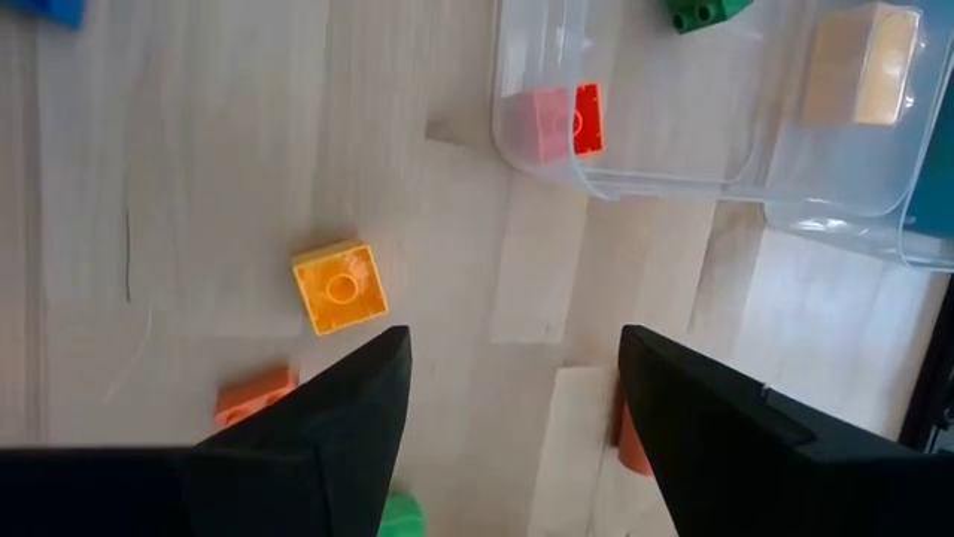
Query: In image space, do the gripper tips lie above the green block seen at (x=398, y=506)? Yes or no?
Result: Yes.
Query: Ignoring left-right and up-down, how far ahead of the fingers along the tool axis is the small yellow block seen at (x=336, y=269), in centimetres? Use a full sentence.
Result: Counting only the direction the gripper points, the small yellow block seen at (x=336, y=269) is ahead of the jaw tips by 9.2 centimetres.
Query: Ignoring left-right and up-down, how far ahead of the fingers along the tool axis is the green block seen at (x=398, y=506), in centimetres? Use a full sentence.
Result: Counting only the direction the gripper points, the green block seen at (x=398, y=506) is ahead of the jaw tips by 9.1 centimetres.
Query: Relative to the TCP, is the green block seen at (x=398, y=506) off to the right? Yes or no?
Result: No.
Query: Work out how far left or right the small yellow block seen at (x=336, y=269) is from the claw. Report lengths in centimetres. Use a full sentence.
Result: Seen from the wrist camera, the small yellow block seen at (x=336, y=269) is offset from the fingertips by 7.0 centimetres to the left.
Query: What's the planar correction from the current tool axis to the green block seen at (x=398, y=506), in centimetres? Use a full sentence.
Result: It's 5.1 centimetres to the left and 14.4 centimetres down in the gripper's frame.
